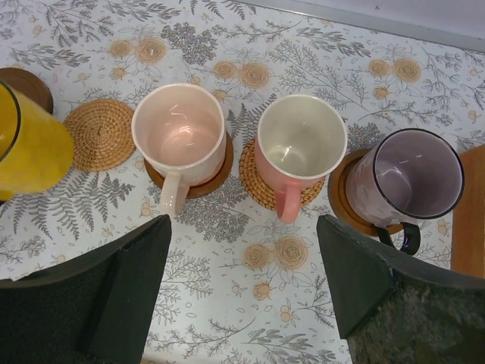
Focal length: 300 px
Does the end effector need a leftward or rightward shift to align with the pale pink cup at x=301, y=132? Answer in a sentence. Measured against the claw, the pale pink cup at x=301, y=132 lies right.
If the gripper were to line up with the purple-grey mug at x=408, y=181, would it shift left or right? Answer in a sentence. To bring the tool in line with the purple-grey mug at x=408, y=181, nudge it right.
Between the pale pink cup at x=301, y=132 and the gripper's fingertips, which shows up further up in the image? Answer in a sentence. The pale pink cup at x=301, y=132 is further up in the image.
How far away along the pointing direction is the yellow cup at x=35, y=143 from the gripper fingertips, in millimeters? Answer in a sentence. The approach-axis offset between the TCP and the yellow cup at x=35, y=143 is 97 mm.
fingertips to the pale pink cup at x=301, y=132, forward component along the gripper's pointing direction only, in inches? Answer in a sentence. Measured along the approach axis, the fingertips are short of the pale pink cup at x=301, y=132 by 6.9 in.
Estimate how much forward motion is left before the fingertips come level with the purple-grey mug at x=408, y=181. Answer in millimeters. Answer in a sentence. The axial distance from the jaws to the purple-grey mug at x=408, y=181 is 147 mm.
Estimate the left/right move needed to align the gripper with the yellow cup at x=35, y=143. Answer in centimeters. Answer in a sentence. The off-center distance of the yellow cup at x=35, y=143 from the gripper centerline is 17.0 cm left.
